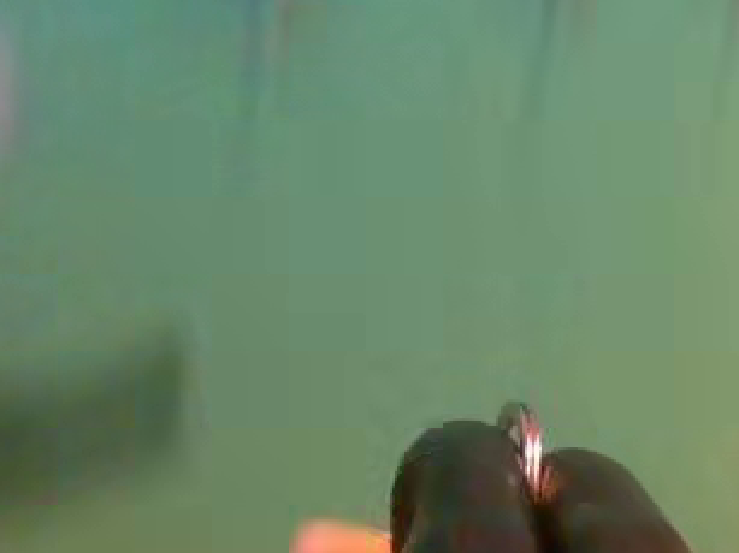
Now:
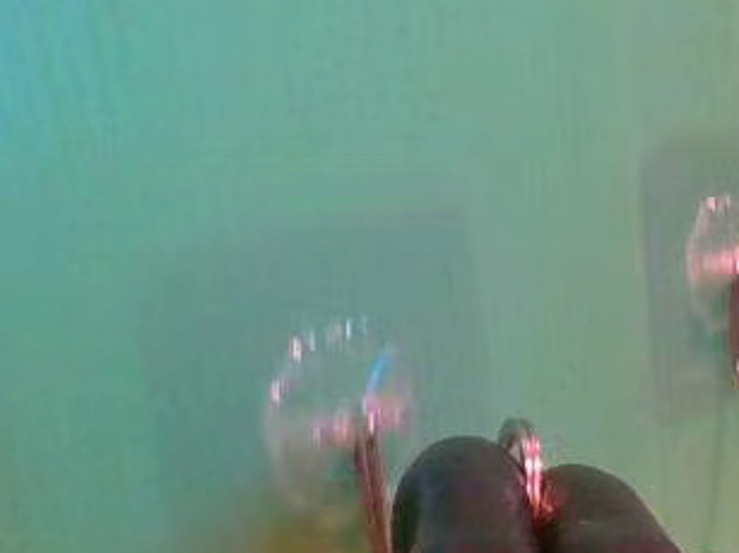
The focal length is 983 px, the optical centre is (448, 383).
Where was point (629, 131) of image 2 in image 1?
out of view
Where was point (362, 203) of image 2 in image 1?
out of view
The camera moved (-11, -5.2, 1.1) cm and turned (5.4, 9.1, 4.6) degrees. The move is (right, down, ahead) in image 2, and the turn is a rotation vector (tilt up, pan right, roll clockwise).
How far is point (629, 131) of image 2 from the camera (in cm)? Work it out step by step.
In image 1: out of view, so can't triangulate
Estimated depth ~ 17.7 cm
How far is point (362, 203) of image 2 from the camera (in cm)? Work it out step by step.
In image 1: out of view, so can't triangulate
Estimated depth ~ 13.5 cm
